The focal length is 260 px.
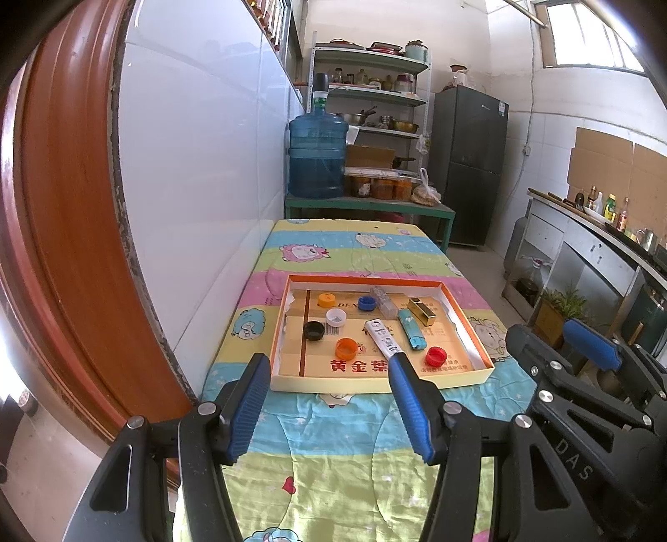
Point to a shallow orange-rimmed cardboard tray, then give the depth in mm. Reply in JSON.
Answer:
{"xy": [473, 346], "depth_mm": 344}

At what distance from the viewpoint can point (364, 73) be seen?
171.4cm

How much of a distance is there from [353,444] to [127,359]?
0.234 meters

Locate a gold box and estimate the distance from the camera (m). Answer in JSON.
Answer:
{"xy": [422, 311], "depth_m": 0.409}

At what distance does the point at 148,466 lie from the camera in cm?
4.6

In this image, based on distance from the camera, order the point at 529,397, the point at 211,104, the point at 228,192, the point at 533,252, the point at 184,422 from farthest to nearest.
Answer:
the point at 533,252 → the point at 228,192 → the point at 529,397 → the point at 211,104 → the point at 184,422

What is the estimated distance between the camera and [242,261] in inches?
18.84

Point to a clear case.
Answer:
(382,300)

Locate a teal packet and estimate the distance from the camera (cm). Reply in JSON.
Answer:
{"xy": [411, 334], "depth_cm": 37.1}

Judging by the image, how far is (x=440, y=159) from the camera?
1.839m

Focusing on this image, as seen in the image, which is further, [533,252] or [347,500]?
[533,252]

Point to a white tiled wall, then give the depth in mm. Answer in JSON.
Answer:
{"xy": [200, 167], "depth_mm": 263}

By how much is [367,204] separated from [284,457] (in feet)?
3.449

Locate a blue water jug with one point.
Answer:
(318, 156)

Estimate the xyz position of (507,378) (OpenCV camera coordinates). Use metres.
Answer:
(0.270, 0.135, 0.308)

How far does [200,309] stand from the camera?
0.975ft

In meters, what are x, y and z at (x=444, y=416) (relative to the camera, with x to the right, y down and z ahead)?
(0.036, 0.040, 0.068)

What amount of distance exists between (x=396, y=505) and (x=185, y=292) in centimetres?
31.7

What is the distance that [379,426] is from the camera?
0.845ft

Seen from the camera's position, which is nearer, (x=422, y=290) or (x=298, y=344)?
(x=298, y=344)

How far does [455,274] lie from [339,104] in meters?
2.099

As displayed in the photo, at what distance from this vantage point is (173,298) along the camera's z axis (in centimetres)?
23.2

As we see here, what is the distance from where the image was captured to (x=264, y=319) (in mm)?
402
